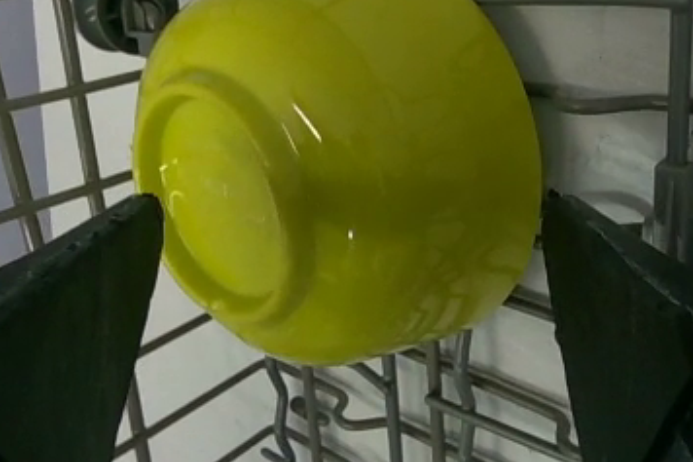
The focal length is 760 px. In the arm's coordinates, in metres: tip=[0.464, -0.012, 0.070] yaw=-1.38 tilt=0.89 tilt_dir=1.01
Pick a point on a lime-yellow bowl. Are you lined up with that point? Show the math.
Lime-yellow bowl: pixel (339, 153)
Going straight down, the gripper lands at: (348, 249)
Offset right in the picture ≈ -0.002 m
Offset up in the picture ≈ 0.019 m
Picture right, in the arm's axes = (cos(yaw), sin(yaw)) = (cos(-1.38), sin(-1.38)) = (0.190, -0.982)
Picture up, in the arm's axes = (-sin(yaw), cos(yaw)) = (0.982, 0.190)
Move = offset right × picture right + offset up × picture up = -0.002 × (0.190, -0.982) + 0.019 × (0.982, 0.190) = (0.018, 0.006) m
Target = tip + move = (0.464, -0.012) + (0.018, 0.006) = (0.482, -0.006) m
Length of the move = √(0.018² + 0.006²) = 0.019 m
Lined up (within 0.02 m)? 0.019 < 0.02, so yes
